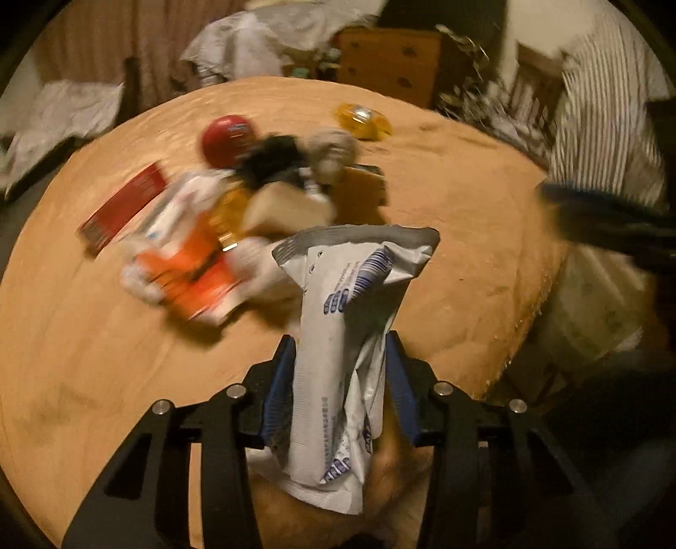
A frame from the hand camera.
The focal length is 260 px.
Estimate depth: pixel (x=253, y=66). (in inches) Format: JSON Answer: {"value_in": 48.5}
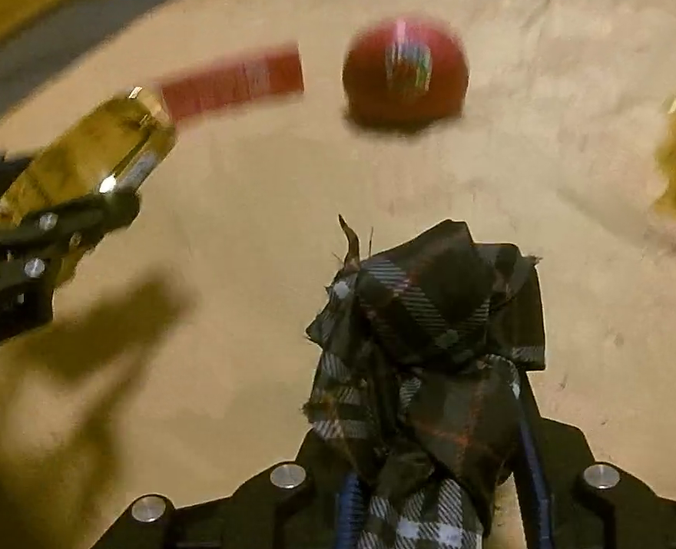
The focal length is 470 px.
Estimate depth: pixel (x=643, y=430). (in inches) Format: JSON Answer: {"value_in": 5.1}
